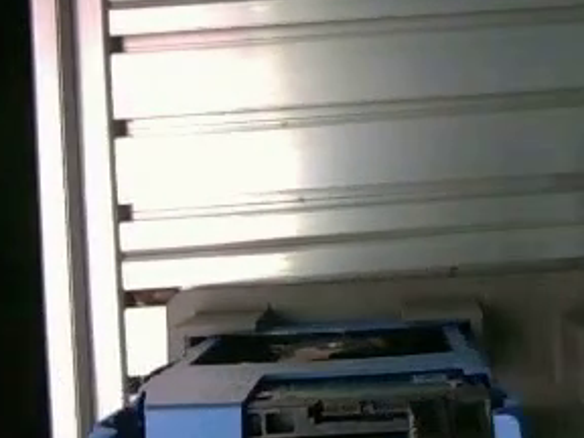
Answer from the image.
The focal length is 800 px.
Is it the case that the point at (x=76, y=236) lies farther from the camera than the point at (x=315, y=384)?
1) No
2) Yes
2)
What's farther from the viewpoint: the point at (x=226, y=398) or the point at (x=443, y=57)?
1) the point at (x=443, y=57)
2) the point at (x=226, y=398)
1)
Check whether the distance from the camera to the point at (x=195, y=301) is below 0.68 m.
1) Yes
2) No
1)
